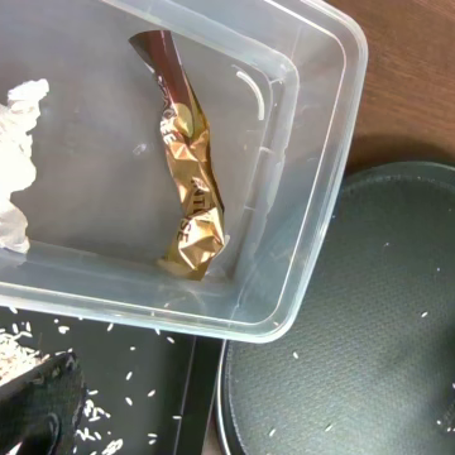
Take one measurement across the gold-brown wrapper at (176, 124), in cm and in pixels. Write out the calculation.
Real size: about 15.8 cm
Opposite edges: (164, 31), (197, 279)
Size in pixels = sqrt((197 - 164)^2 + (279 - 31)^2) = 250 px
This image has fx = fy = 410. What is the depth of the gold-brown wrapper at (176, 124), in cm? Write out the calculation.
Depth = focal length * real size / size in pixels = 410 * 15.8 / 250 = 25.9 cm
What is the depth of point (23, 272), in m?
0.207
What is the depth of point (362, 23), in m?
0.346
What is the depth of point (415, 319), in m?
0.394
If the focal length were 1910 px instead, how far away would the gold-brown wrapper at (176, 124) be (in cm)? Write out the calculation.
Depth = focal length * real size / size in pixels = 1910 * 15.8 / 250 = 120.7 cm
